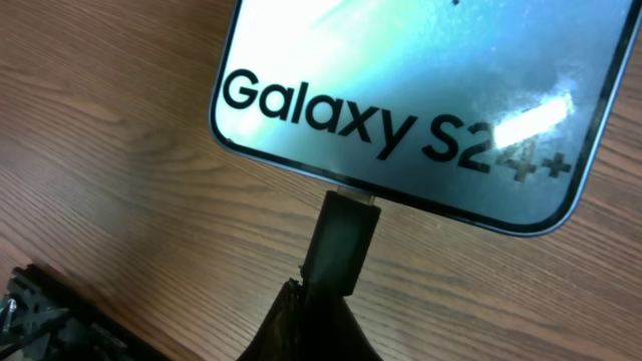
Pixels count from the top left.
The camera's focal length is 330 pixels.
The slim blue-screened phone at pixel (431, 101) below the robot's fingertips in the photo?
No.
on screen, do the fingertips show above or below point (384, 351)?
In the image, the fingertips are above point (384, 351).
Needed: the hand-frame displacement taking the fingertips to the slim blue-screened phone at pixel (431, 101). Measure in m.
Travel 0.022 metres right, 0.059 metres up and 0.010 metres back.
